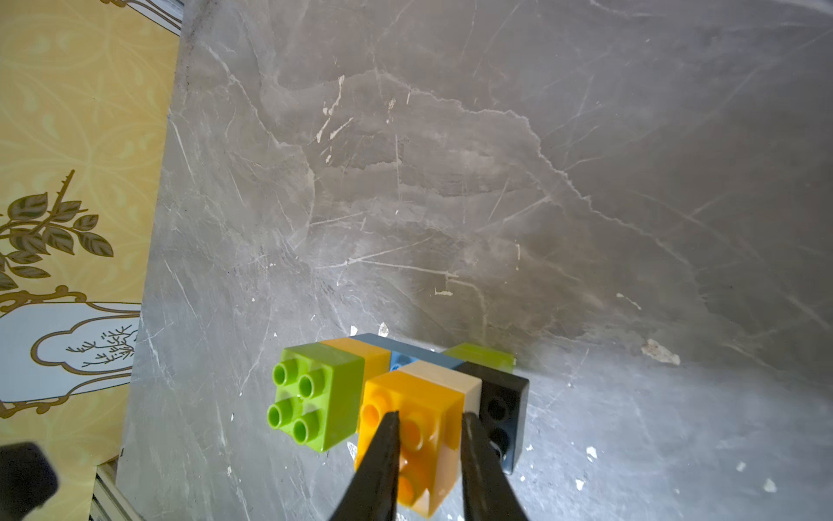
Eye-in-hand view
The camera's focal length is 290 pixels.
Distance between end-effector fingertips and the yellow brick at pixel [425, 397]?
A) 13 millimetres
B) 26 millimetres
A
